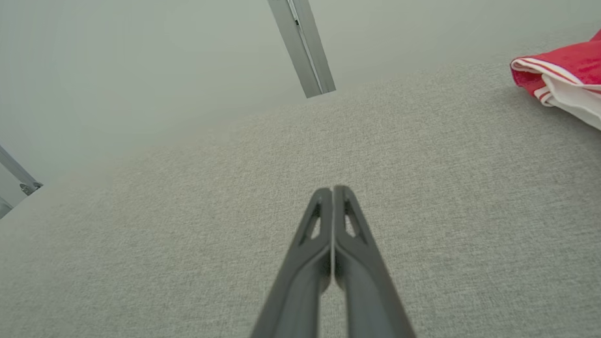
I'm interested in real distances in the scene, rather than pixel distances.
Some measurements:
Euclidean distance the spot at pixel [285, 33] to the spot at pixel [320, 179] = 51.1 centimetres
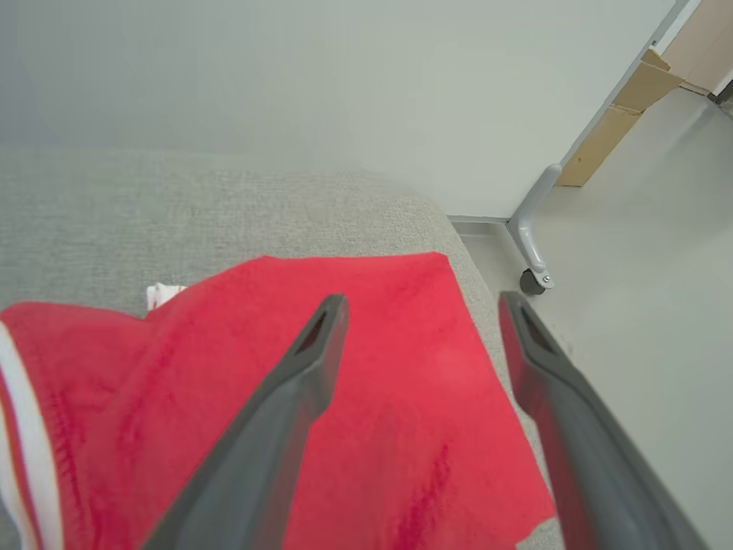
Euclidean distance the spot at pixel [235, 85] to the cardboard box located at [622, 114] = 108.0 centimetres
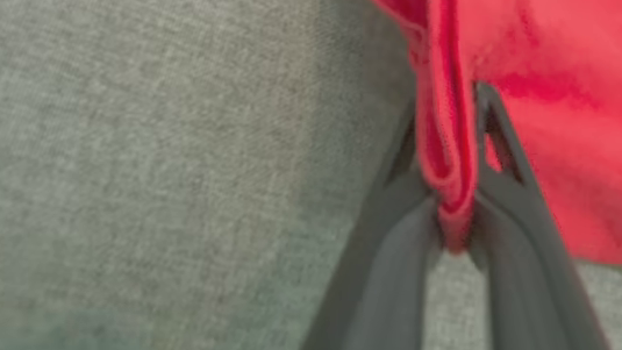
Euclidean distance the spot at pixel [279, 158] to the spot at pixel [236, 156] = 0.9 centimetres
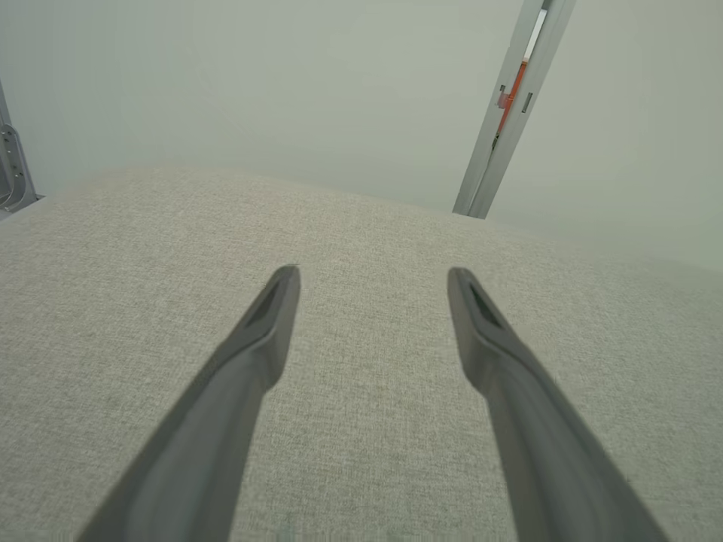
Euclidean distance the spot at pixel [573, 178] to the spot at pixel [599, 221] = 12.4 centimetres
